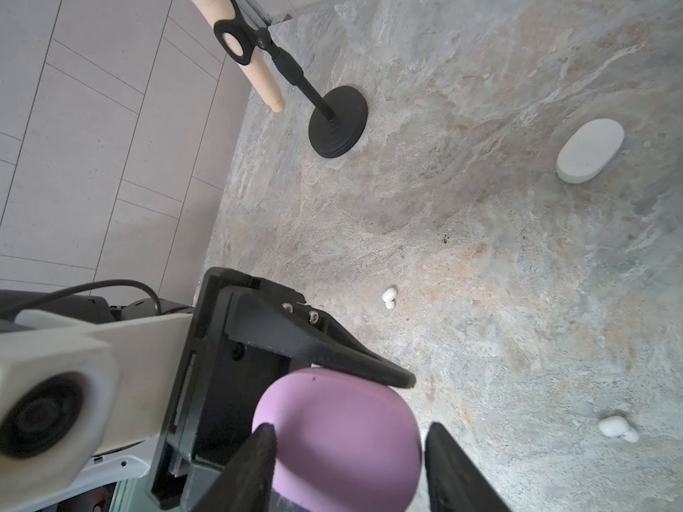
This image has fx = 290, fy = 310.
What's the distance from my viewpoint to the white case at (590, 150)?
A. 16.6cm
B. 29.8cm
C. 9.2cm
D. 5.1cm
B.

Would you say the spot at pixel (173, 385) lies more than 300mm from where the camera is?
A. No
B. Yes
A.

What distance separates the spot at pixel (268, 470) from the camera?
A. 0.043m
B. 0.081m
B.

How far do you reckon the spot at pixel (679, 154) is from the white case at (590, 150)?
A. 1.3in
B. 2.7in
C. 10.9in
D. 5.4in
B.

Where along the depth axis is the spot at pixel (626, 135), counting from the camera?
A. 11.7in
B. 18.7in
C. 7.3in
A.

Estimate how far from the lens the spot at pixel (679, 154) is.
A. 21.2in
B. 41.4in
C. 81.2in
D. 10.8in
D.

